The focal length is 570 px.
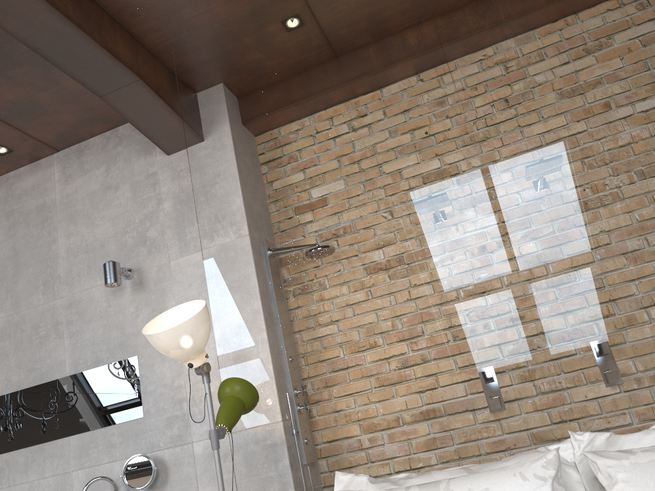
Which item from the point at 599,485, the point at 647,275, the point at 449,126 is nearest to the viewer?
the point at 599,485

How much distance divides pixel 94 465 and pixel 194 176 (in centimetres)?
192

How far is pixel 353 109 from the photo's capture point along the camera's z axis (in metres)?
2.76

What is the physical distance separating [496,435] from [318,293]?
37.4 inches

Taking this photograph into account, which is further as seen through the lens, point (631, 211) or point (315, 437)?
point (315, 437)

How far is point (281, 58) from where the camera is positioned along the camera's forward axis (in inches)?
117

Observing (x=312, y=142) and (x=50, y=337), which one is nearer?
(x=312, y=142)

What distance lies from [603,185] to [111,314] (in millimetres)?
2976

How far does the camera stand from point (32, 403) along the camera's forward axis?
3.73 m

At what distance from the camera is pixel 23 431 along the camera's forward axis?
369 cm

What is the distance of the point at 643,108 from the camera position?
7.61 ft

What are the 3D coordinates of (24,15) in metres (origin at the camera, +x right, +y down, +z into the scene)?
(-1.41, -1.07, 2.64)

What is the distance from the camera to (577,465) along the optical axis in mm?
1869

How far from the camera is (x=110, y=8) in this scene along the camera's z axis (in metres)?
3.09

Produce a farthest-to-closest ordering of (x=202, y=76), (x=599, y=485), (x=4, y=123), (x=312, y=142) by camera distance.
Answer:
(x=4, y=123), (x=202, y=76), (x=312, y=142), (x=599, y=485)

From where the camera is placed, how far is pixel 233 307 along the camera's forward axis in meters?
2.71

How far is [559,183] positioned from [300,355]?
52.3 inches

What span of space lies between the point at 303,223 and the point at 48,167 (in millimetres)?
2531

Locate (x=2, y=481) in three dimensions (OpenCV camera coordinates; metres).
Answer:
(-2.10, 1.53, 3.66)

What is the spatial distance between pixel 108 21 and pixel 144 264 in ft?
4.87

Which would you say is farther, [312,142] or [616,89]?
[312,142]

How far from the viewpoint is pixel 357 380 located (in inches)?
95.5

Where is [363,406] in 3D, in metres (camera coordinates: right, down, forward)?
(0.15, 0.68, 2.39)
